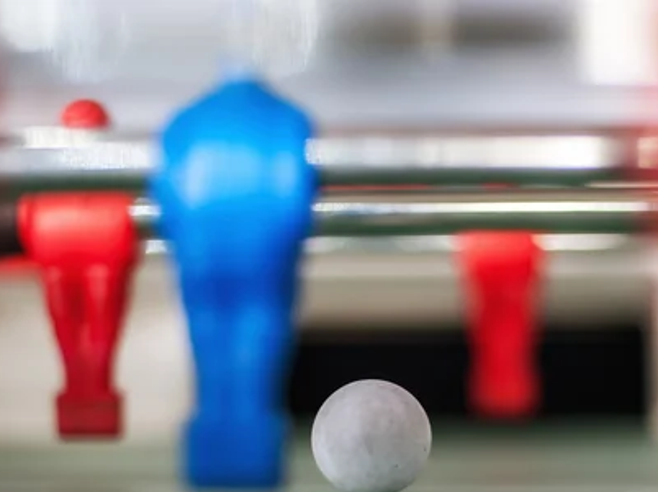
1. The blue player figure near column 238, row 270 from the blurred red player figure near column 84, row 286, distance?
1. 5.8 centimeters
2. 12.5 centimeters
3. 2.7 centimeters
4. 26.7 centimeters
2
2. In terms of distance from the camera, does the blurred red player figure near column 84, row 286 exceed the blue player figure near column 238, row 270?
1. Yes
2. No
1
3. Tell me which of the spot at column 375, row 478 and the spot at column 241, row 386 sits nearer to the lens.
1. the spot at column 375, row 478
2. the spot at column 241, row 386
2
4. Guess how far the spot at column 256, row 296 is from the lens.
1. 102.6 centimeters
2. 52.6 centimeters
2
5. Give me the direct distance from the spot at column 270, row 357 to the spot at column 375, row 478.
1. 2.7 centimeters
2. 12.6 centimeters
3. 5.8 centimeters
2
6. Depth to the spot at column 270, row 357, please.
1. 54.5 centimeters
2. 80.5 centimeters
1
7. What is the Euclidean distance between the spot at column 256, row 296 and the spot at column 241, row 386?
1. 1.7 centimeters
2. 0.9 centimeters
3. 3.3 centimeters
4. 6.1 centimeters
3
